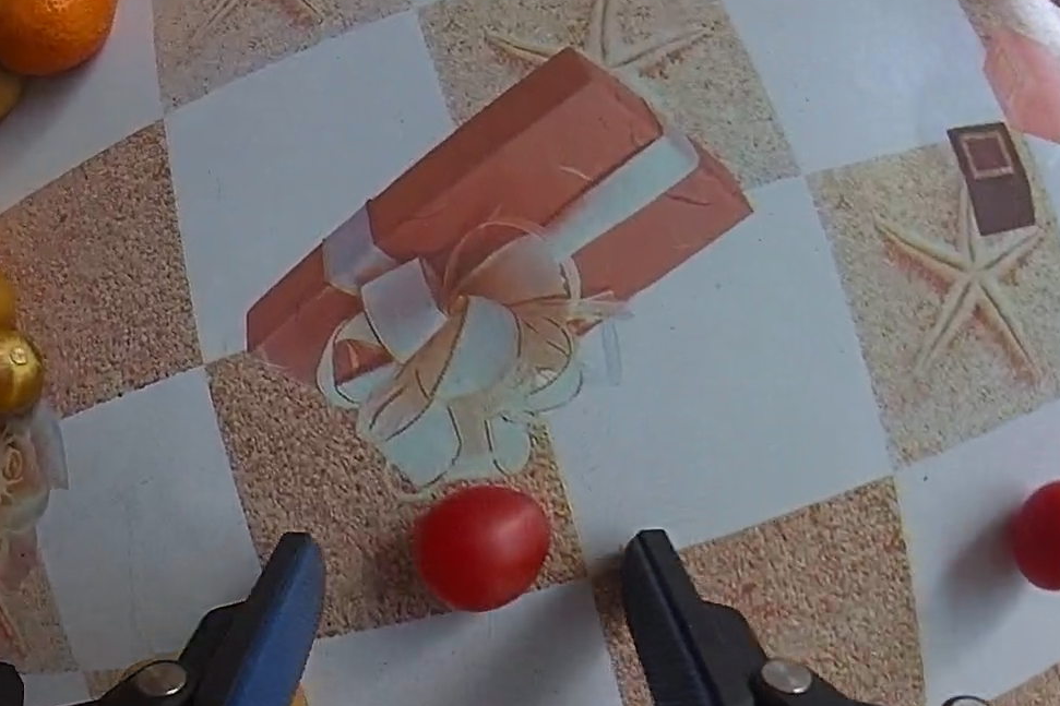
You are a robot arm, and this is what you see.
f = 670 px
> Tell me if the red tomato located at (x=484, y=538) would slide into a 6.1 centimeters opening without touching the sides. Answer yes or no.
Yes
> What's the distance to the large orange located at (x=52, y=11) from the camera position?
Approx. 12 centimeters
